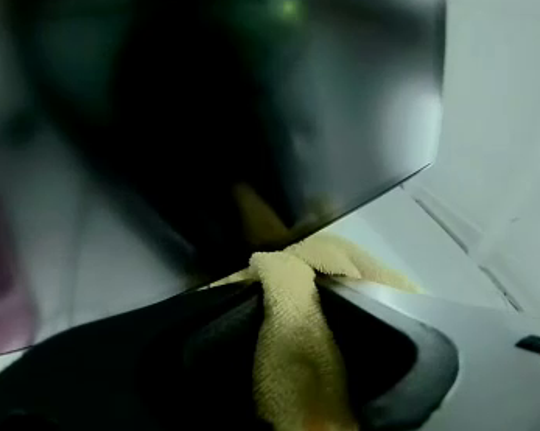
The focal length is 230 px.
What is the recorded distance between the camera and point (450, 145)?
2414mm

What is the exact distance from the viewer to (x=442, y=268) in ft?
9.392

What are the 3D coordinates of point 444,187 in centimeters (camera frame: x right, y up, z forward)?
(252.2, 31.2, 290.0)

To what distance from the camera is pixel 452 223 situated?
9.894ft

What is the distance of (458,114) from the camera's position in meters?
2.056

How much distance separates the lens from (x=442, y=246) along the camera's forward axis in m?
3.016

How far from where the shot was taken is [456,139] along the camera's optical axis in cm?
226.5

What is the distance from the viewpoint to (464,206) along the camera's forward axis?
269.9 cm

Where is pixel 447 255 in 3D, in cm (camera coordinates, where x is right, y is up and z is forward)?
(252.4, -68.8, 292.9)

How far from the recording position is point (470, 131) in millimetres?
2024

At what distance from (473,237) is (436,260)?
2.086 ft

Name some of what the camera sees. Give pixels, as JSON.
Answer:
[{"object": "cloth", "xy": [298, 357]}]
